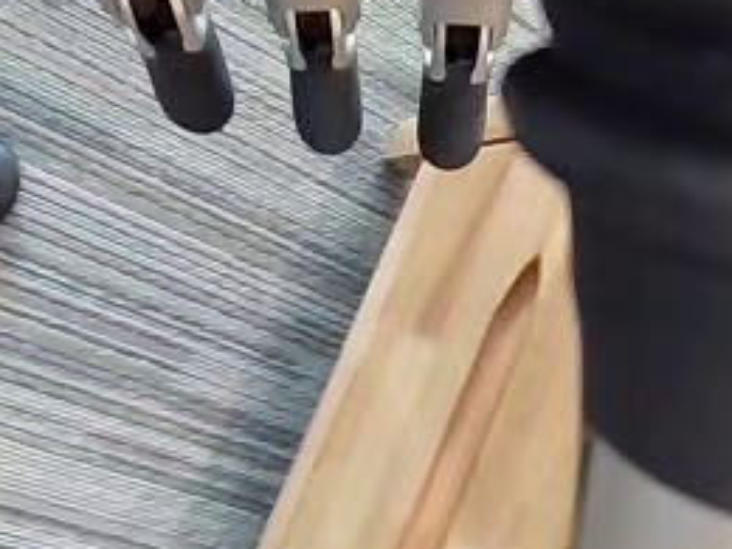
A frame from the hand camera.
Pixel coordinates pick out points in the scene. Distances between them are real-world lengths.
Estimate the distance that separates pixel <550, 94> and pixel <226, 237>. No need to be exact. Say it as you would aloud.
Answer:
Fifty-five centimetres.
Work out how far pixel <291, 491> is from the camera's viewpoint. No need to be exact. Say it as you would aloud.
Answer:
Fifty-two centimetres.
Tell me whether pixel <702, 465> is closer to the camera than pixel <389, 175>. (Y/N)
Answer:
Y.
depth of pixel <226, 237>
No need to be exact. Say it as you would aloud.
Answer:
Sixty centimetres.
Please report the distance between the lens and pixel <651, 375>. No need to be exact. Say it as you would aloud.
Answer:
Six centimetres.
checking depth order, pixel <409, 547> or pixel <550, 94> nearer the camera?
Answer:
Pixel <550, 94>.
